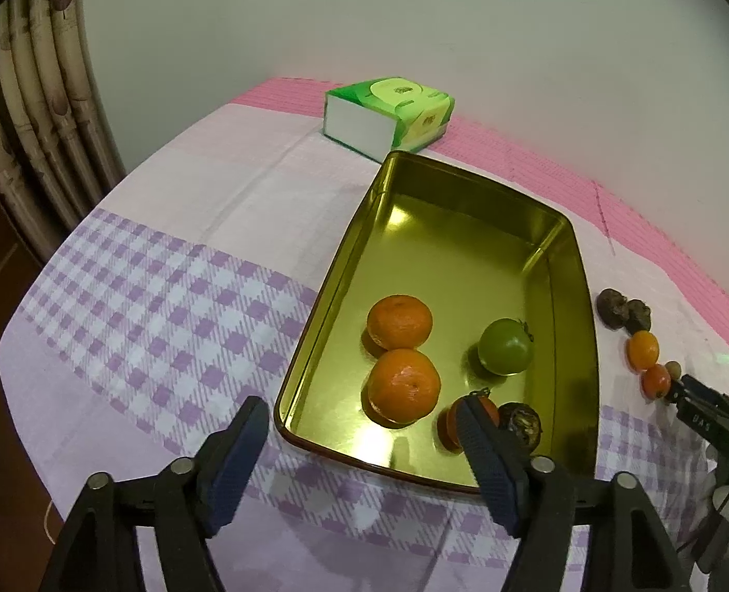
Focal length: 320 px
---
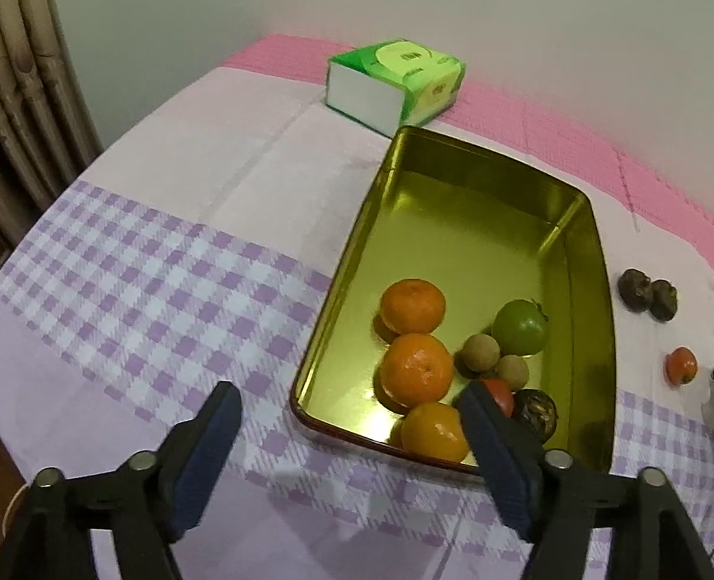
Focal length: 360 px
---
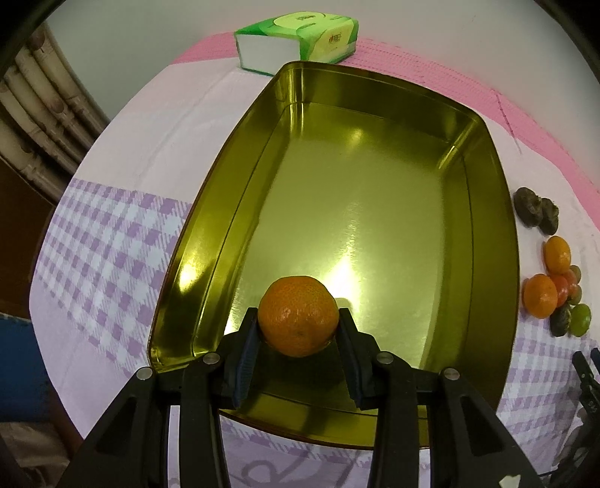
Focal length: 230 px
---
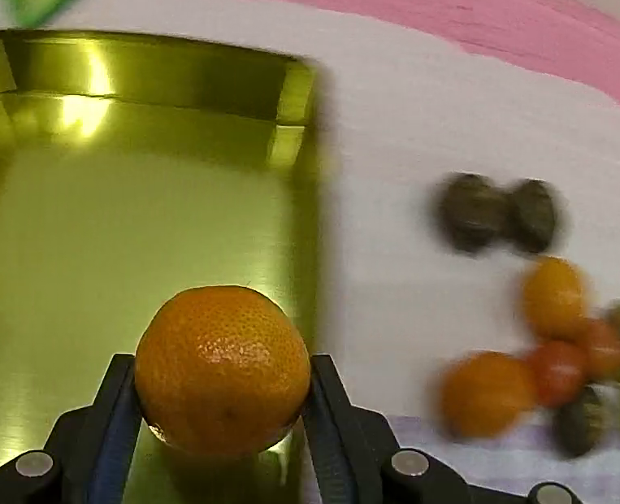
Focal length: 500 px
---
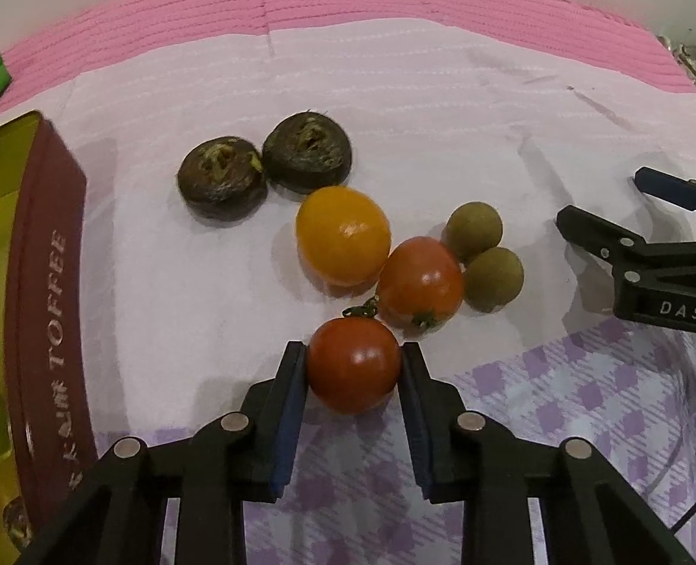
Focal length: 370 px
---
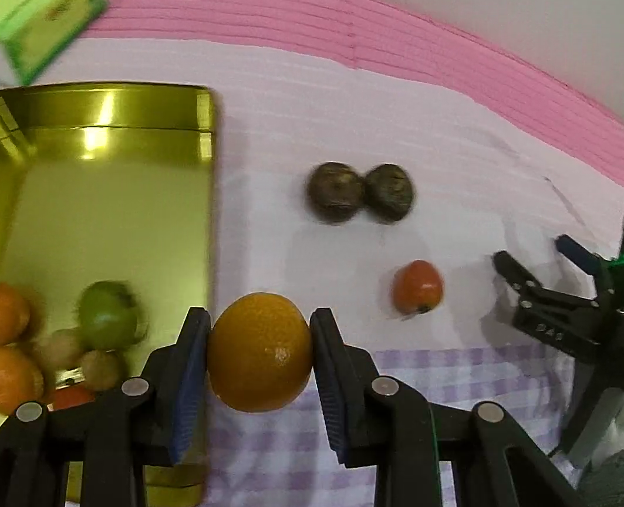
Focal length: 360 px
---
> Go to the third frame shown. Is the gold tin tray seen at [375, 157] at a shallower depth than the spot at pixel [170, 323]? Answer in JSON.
{"answer": false}
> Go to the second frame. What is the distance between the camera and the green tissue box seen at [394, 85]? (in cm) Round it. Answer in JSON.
{"answer_cm": 29}
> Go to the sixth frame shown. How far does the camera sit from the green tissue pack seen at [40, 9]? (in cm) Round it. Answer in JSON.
{"answer_cm": 18}
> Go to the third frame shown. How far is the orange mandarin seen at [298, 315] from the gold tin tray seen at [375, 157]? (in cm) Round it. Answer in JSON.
{"answer_cm": 14}
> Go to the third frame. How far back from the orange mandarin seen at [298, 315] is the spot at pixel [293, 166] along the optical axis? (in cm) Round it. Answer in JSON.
{"answer_cm": 6}
